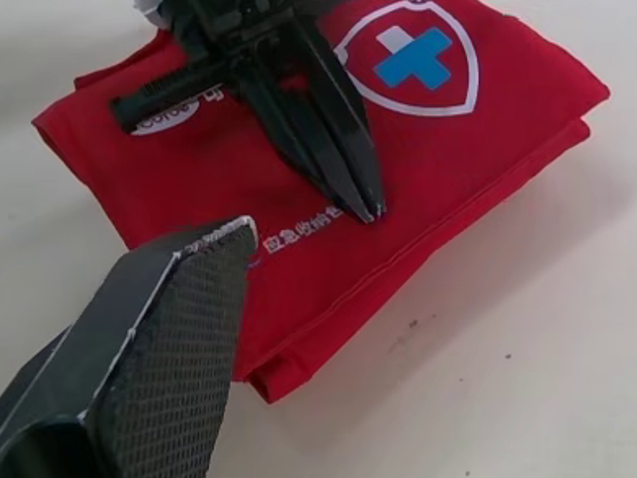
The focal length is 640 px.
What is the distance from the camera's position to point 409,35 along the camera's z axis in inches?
10.26

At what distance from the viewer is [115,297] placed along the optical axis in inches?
2.91

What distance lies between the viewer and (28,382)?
6.6cm

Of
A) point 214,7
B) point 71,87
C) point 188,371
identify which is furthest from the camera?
point 71,87

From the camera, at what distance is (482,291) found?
9.86 inches

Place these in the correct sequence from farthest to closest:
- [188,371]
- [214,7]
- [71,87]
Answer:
[71,87] → [214,7] → [188,371]

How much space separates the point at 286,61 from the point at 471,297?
11.5cm

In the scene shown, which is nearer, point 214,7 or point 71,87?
point 214,7

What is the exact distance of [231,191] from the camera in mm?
232

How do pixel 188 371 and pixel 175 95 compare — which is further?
pixel 175 95

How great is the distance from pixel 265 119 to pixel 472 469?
5.43 inches

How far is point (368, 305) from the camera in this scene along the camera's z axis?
0.22 metres

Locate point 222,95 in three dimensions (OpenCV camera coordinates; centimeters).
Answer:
(-3.6, -5.5, 24.7)

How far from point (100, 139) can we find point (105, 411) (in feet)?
0.67

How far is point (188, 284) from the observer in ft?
0.26

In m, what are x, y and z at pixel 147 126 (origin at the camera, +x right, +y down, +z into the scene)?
(-0.064, -0.043, 0.248)

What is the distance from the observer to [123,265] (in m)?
0.08

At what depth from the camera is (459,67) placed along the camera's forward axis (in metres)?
0.25

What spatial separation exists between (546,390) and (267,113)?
0.460ft

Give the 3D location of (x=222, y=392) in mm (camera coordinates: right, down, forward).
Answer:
(-13, 21, 90)

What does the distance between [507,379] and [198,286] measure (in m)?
0.17

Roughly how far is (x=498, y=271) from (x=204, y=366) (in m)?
0.19

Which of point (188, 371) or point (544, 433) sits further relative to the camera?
point (544, 433)
